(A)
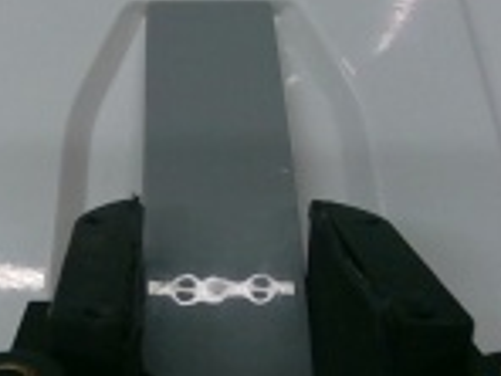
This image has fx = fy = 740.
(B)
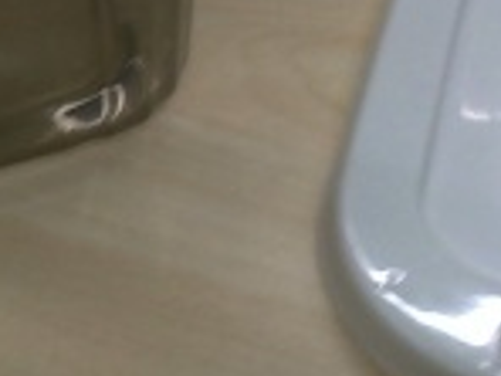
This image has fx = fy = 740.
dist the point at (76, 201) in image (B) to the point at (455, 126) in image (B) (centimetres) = 8.8
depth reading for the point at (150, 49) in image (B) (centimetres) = 16.7
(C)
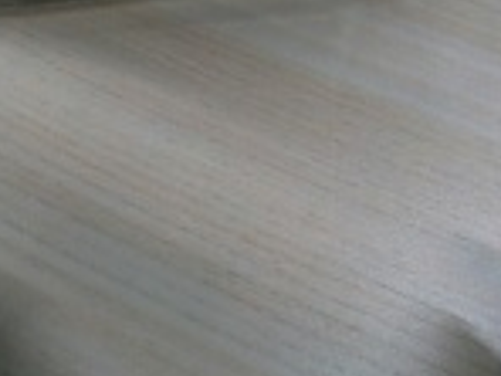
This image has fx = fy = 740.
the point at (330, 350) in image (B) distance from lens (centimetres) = 15.1
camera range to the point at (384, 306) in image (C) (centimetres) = 11.0
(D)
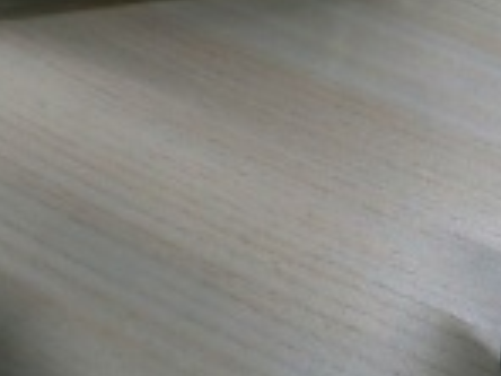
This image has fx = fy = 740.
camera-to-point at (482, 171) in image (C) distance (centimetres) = 12.5
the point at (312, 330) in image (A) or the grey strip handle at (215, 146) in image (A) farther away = grey strip handle at (215, 146) in image (A)
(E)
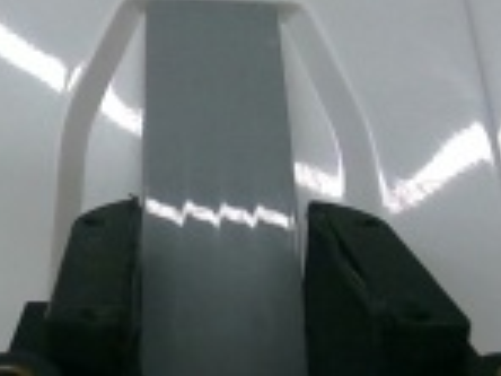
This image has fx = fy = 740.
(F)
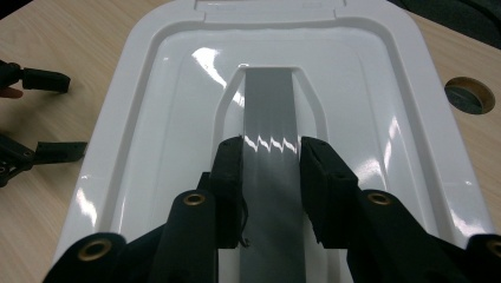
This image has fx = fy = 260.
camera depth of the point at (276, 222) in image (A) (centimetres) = 13.8
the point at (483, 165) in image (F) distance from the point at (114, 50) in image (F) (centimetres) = 42.8
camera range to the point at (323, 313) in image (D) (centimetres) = 10.9
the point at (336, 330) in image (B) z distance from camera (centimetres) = 15.4
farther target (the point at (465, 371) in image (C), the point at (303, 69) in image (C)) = point at (303, 69) in image (C)
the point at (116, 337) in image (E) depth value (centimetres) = 7.2
